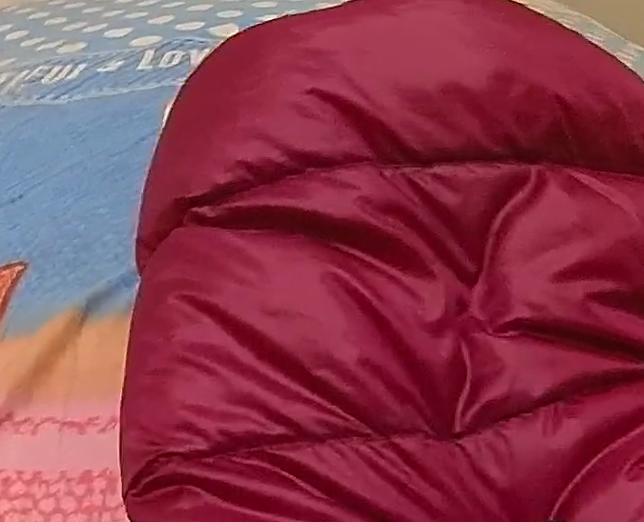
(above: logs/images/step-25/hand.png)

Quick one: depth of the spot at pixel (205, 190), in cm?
13.7 cm.
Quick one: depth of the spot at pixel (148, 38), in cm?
50.9 cm.
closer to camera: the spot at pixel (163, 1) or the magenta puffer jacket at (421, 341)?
The magenta puffer jacket at (421, 341).
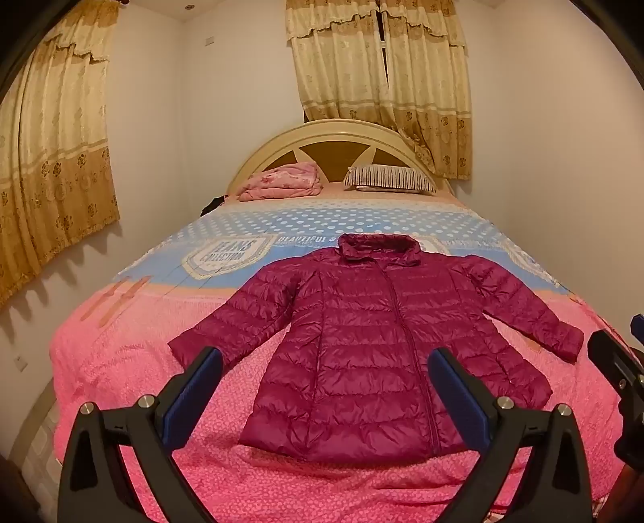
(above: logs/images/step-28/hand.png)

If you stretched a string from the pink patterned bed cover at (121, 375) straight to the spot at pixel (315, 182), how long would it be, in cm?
156.1 cm.
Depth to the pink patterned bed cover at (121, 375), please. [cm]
32.1 cm.
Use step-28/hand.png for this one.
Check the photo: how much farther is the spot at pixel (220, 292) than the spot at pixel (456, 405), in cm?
49.4 cm.
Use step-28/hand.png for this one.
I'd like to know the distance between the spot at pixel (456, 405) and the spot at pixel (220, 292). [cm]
58.2 cm.
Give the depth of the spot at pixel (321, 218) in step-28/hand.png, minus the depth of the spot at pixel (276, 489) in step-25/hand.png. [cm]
94.3 cm.
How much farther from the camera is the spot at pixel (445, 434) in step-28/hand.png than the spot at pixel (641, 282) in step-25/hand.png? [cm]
10.5 cm.
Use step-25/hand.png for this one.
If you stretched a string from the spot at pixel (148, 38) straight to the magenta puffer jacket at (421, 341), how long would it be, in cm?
48.4 cm.
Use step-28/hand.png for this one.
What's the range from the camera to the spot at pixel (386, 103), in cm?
148.0 cm.
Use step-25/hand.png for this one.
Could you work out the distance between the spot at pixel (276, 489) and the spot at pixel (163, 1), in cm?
69.9 cm.
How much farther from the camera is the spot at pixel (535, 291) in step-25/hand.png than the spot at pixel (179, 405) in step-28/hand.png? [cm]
6.0 cm.
